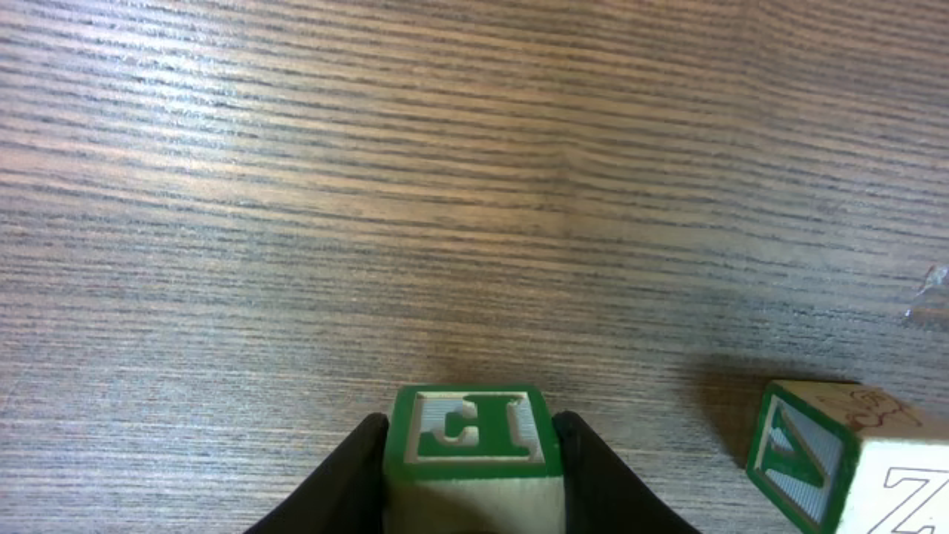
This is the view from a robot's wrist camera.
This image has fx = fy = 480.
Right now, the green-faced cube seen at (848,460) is 8.0 cm from the gripper tips.
